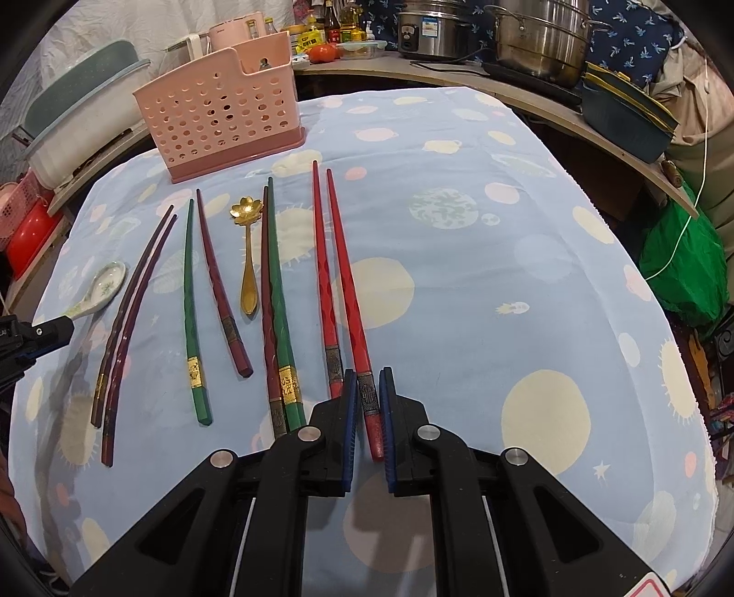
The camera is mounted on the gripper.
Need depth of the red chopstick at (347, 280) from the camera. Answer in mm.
168 mm
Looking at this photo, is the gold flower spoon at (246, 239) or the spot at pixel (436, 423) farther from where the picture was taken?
the gold flower spoon at (246, 239)
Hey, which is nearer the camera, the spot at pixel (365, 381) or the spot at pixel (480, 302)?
the spot at pixel (365, 381)
